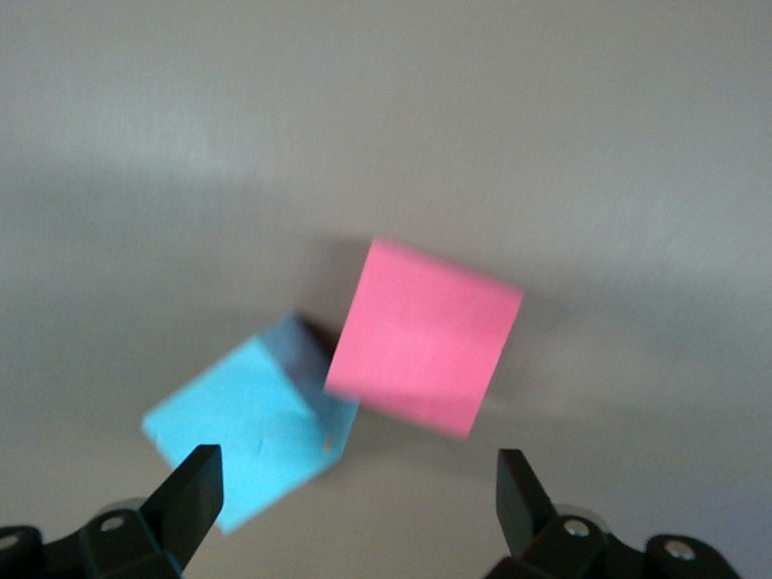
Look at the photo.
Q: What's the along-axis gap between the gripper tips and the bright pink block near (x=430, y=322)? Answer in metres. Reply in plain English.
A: The remaining forward travel before the fingers are even with the bright pink block near (x=430, y=322) is 0.013 m.
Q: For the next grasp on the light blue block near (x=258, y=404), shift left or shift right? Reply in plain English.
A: Measured against the claw, the light blue block near (x=258, y=404) lies left.
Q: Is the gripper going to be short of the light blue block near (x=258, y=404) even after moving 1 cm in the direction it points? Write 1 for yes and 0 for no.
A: 1
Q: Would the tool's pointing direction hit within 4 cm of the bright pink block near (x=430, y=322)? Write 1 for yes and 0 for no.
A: 0
